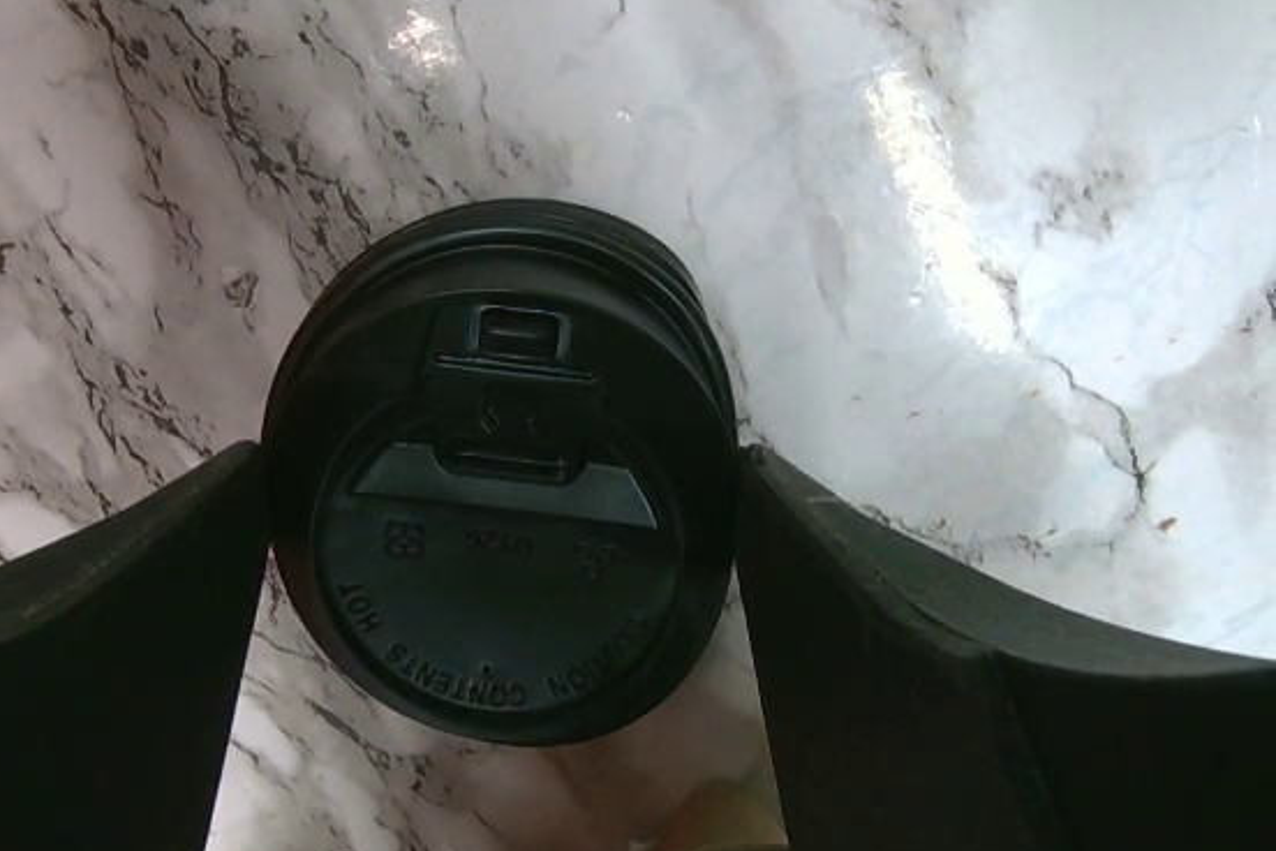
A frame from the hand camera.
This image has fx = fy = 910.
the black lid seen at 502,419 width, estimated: 71 mm
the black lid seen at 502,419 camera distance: 136 mm
